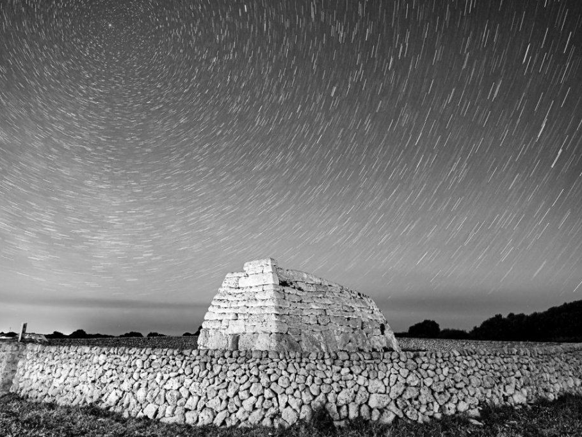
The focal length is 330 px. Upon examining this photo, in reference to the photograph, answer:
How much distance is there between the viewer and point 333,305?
1585 centimetres

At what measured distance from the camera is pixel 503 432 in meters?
8.90

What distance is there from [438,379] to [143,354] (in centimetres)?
994

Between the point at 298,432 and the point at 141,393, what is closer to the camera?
the point at 298,432

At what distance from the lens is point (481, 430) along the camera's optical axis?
9036 millimetres

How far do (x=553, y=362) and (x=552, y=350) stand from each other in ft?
2.46

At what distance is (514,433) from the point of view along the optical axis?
888 cm

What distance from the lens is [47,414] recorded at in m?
11.1

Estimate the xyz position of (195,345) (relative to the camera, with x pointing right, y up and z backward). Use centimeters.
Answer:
(-883, -1197, -3051)

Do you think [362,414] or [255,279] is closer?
[362,414]

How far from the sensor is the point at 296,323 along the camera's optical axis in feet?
46.0

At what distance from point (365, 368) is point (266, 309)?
5.13 metres

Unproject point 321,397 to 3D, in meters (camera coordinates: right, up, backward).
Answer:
(0.89, -5.26, -9.46)

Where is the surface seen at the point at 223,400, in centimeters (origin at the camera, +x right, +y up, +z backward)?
(-198, -544, -969)

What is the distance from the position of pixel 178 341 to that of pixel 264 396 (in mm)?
25687

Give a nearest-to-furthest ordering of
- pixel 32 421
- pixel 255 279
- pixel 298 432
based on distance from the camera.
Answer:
pixel 298 432
pixel 32 421
pixel 255 279

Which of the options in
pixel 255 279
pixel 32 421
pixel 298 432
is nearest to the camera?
pixel 298 432

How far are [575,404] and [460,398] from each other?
530 centimetres

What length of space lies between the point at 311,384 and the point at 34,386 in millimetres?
12086

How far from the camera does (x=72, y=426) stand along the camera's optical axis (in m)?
9.75

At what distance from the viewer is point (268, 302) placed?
1411cm

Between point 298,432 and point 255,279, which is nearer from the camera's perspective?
point 298,432

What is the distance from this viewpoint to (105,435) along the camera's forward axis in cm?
911
